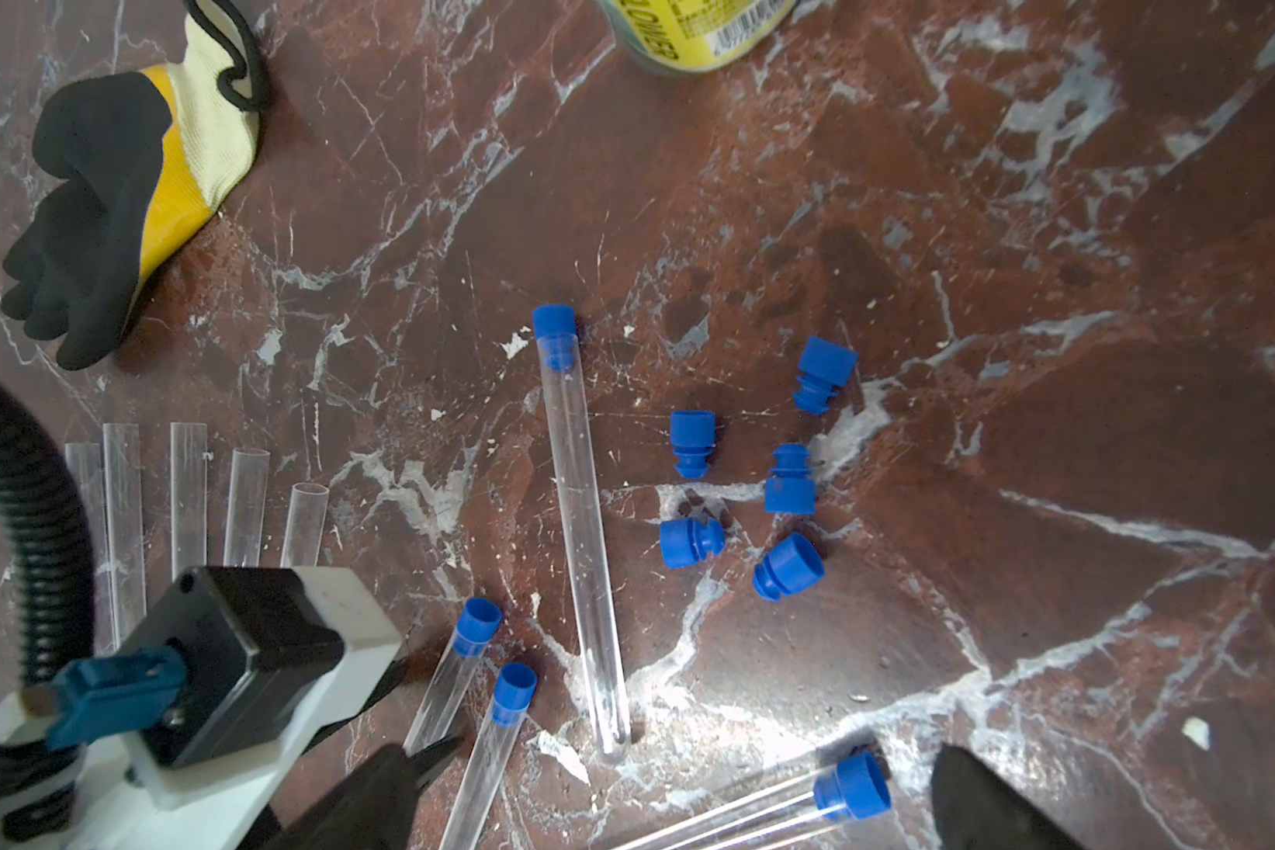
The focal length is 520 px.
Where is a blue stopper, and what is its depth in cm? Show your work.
Position in the image: (791, 567)
Endpoints: (760, 594), (814, 550)
Apparent size = sqrt((814 - 760)**2 + (594 - 550)**2) = 70 px
Real size ~ 2.2 cm
Depth = focal length * real size / apparent size = 520 * 2.2 / 70 = 16.3 cm
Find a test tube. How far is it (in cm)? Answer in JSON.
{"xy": [812, 803], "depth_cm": 17.6}
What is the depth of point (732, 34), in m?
0.164
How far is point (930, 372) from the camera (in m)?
0.158
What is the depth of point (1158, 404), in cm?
13.8
